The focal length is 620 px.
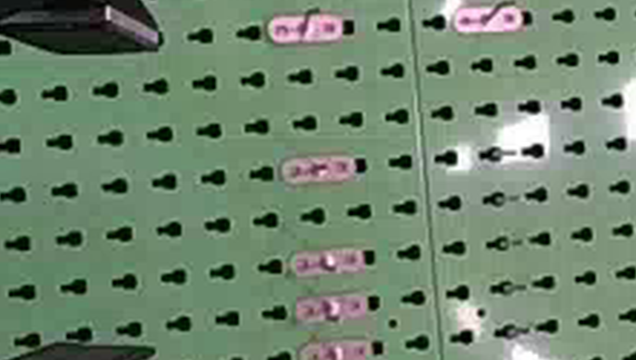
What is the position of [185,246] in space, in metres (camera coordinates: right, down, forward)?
(-0.132, 0.068, 0.666)

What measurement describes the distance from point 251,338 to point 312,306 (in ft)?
0.230

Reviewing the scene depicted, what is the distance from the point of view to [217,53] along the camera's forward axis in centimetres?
66.7

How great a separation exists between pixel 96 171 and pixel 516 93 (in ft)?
1.456

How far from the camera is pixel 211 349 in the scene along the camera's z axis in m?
0.666

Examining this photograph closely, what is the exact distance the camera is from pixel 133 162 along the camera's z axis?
0.667 metres

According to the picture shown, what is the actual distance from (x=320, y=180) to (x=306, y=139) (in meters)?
0.045

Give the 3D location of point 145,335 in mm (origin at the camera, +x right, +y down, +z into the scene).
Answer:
(-173, 159, 666)

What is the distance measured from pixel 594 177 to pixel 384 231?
24.2cm

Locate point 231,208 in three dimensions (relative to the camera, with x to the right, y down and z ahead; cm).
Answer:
(-8.6, 3.0, 66.5)

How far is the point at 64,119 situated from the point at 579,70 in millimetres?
541

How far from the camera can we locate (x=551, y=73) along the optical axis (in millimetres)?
656

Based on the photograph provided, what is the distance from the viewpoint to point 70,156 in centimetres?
66.9

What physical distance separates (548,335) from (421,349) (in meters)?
0.142

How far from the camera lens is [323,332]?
0.663 metres

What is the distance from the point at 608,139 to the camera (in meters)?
0.652

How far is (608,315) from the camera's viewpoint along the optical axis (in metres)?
0.652

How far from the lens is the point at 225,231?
0.677 meters
